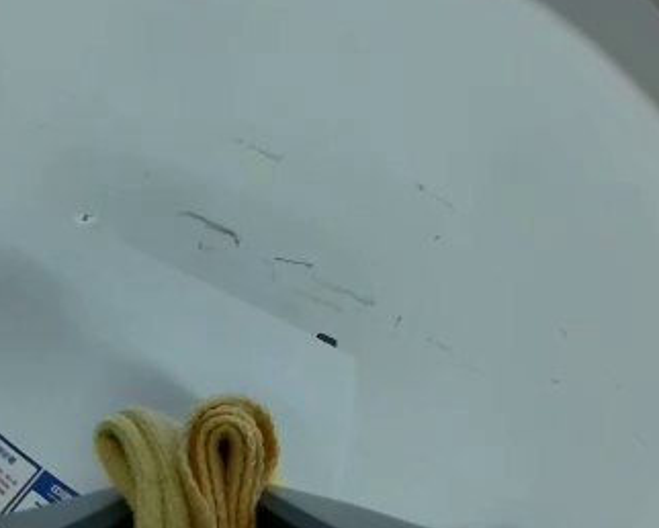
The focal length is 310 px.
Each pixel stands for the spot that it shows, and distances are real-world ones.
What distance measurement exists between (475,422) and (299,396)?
33.1 centimetres

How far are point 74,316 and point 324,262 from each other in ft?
0.831

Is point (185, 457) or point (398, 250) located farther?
point (398, 250)

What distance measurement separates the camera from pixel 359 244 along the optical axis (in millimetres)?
336

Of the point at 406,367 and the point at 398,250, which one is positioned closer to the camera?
the point at 398,250

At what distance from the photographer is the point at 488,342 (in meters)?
0.356

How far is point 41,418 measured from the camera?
0.080m

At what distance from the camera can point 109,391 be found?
0.364 feet

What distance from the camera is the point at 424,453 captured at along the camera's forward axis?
0.422 metres

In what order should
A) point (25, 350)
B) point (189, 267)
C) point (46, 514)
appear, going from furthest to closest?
point (189, 267), point (25, 350), point (46, 514)

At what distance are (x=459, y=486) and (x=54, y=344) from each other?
0.577m

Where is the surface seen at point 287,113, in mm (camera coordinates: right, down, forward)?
(-33, -145, 300)

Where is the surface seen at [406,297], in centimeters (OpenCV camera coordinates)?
(8.3, 3.4, 35.0)

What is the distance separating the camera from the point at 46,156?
31.9 centimetres

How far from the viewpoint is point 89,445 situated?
3.32 inches

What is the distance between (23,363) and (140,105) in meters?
0.315

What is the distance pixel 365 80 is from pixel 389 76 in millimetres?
22

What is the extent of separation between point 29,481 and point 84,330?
0.094m

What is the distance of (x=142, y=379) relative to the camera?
127 millimetres

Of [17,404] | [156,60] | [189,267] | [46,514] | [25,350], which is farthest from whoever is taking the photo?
[189,267]

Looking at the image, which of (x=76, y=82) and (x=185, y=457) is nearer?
(x=185, y=457)

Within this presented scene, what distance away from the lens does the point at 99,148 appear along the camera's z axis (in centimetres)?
31.6

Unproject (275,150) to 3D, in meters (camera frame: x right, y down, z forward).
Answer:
(-0.048, -0.114, 0.312)
